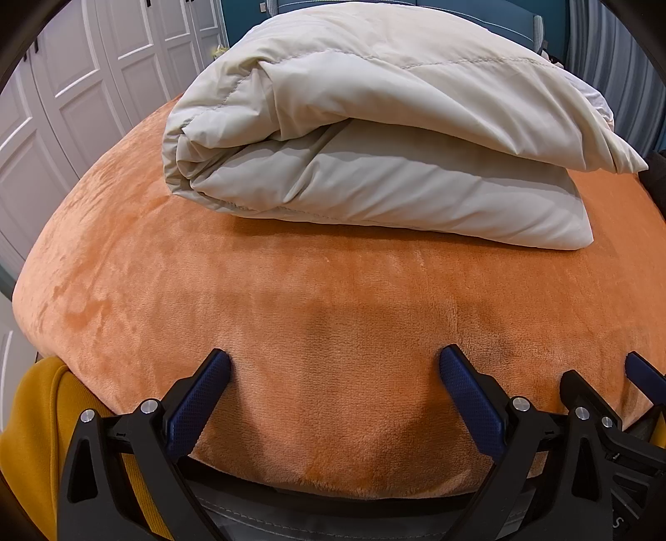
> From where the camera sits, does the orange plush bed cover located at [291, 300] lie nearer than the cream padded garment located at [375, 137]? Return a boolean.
False
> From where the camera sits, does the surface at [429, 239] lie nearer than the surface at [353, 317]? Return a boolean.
False
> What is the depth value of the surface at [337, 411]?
The range from the camera to the surface at [337, 411] is 0.087 m.
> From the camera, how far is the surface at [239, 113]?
The distance between the lens and the surface at [239, 113] is 0.071 m.
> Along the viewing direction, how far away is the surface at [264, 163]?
The surface at [264, 163] is at a depth of 0.090 m.
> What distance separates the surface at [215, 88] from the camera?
The surface at [215, 88] sits 0.068 m from the camera.
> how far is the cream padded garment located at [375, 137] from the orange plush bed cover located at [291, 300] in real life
A straight line from the orange plush bed cover located at [291, 300] to the cream padded garment located at [375, 137] would be 0.076 m long.
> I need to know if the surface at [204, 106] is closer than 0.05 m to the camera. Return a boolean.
False
